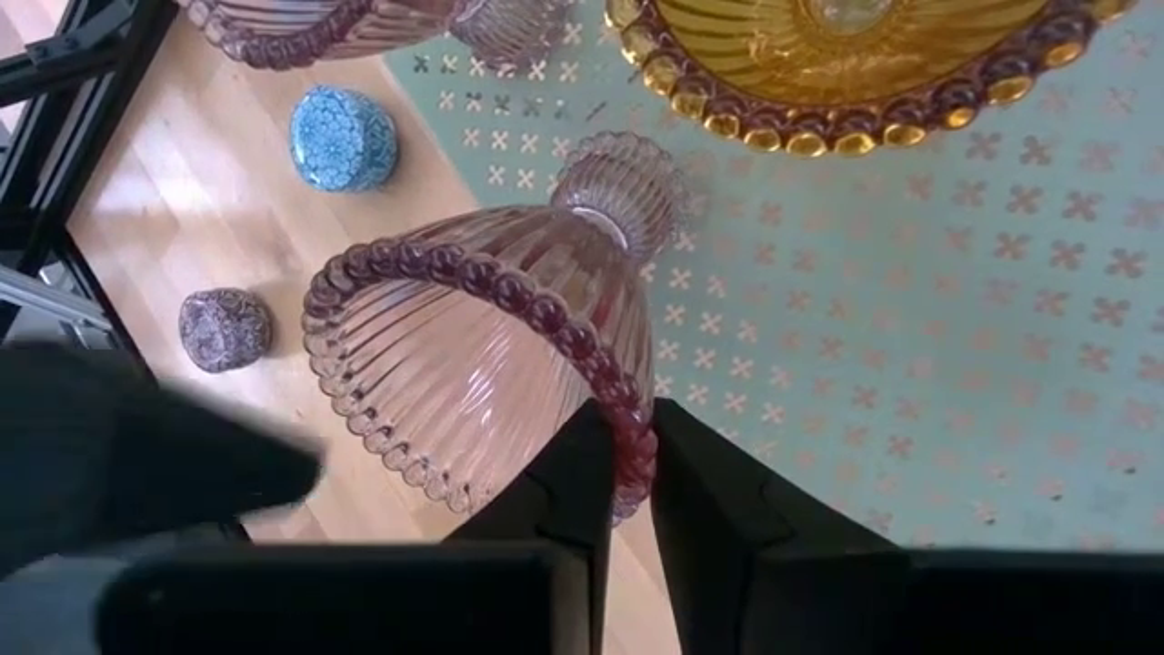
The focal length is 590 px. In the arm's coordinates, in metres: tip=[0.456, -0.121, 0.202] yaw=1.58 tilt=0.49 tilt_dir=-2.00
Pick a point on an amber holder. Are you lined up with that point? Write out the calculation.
Amber holder: at (855, 46)
Spot straight below the gripper: (723, 353)
Gap right in the picture ≈ 0.033 m
Gap up in the picture ≈ 0.060 m
Picture right, in the arm's axes = (cos(yaw), sin(yaw)) = (cos(1.58), sin(1.58)) = (-0.009, 1.000)
Picture up, in the arm's axes = (-sin(yaw), cos(yaw)) = (-1.000, -0.009)
Move = gap right · picture right + gap up · picture up = 0.033 · (-0.009, 1.000) + 0.060 · (-1.000, -0.009) = (-0.060, 0.032) m
Target = tip + move = (0.456, -0.121) + (-0.060, 0.032) = (0.396, -0.089) m
Length of the move = √((-0.060)² + 0.032²) = 0.068 m
Lined up (within 0.02 m)? 0.068 ≥ 0.02, so no
